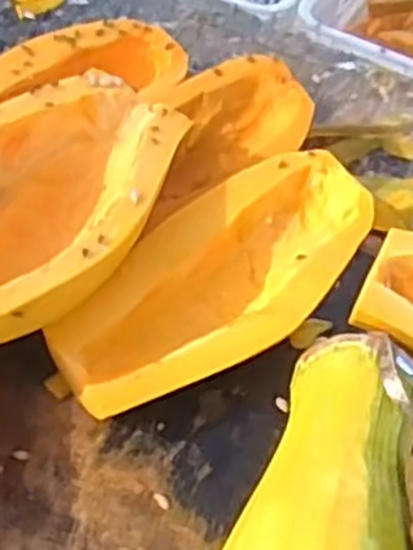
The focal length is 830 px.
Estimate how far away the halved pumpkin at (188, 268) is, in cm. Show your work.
Edge pixels: (67, 383), (363, 185)
Real size ≈ 25.8 cm
Size in the image = √((363 - 67)² + (383 - 185)²) = 356 px
Depth = focal length × real size / size in the image = 830 × 25.8 / 356 = 60.2 cm
